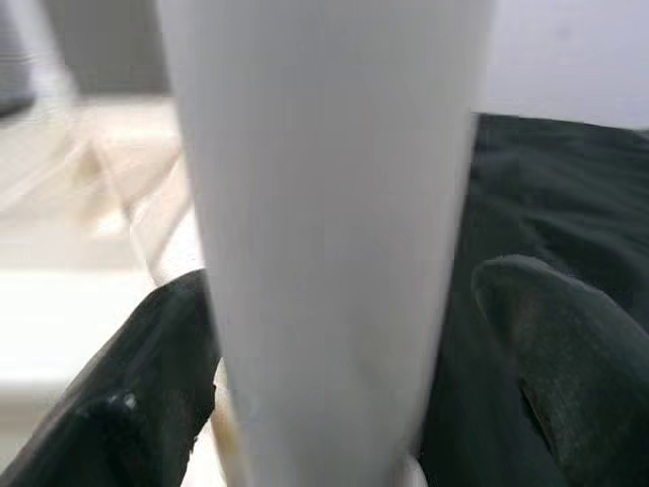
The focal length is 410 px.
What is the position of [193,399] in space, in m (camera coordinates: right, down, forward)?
(-0.022, 0.027, 0.068)

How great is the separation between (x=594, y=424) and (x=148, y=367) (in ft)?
0.22

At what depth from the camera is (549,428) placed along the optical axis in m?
0.07

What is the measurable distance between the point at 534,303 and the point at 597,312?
0.035ft

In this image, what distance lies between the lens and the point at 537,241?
0.998ft

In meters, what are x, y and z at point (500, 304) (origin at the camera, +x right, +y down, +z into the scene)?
(0.036, 0.014, 0.085)

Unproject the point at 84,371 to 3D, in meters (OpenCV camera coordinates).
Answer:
(-0.036, 0.020, 0.061)

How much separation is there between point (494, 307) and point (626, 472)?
0.112 ft

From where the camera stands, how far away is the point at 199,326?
0.07 meters

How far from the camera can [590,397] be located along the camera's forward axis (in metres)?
0.06

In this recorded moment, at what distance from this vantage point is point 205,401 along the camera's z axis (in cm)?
7.1

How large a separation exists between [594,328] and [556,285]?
1.1 cm

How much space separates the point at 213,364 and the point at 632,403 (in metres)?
0.06

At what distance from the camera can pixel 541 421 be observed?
0.231 ft

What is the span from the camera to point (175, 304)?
0.231 feet

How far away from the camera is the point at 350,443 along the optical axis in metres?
0.07

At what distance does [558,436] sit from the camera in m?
0.07
